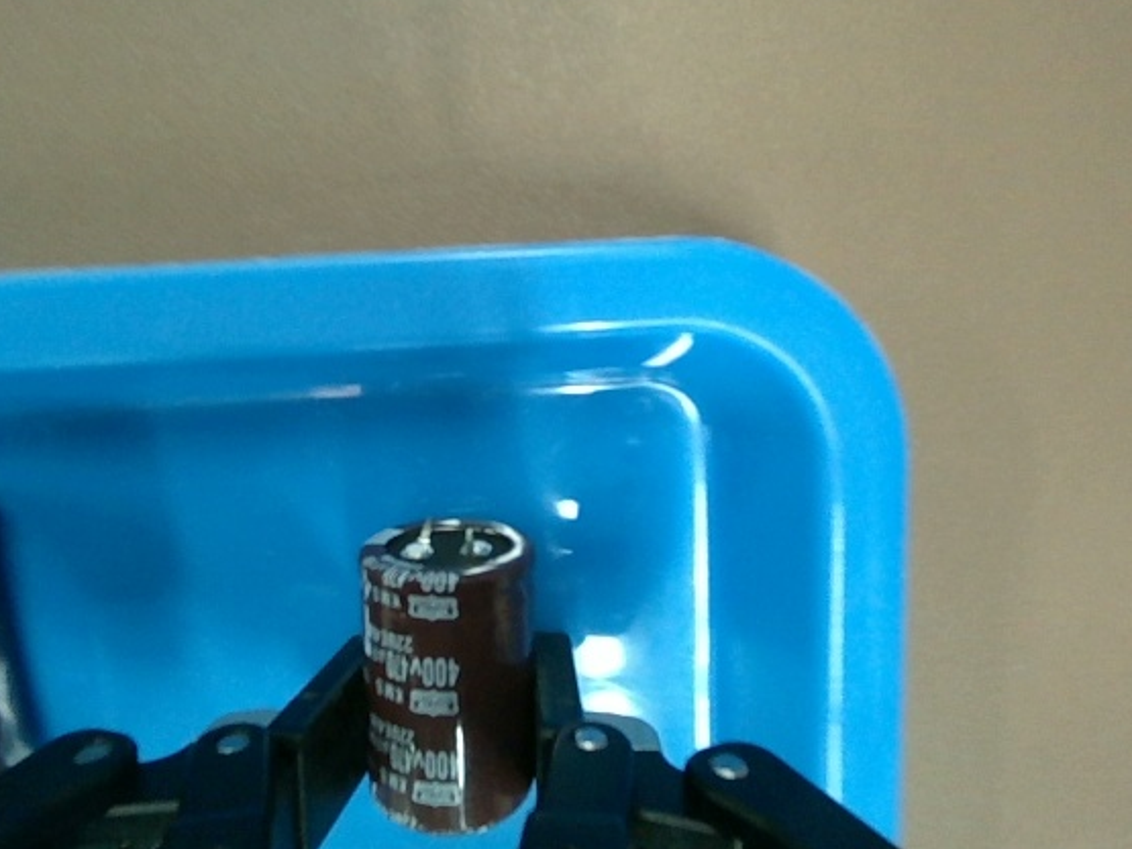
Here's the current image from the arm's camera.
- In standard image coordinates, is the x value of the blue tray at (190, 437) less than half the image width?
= yes
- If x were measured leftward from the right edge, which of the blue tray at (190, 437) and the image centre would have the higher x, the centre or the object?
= the object
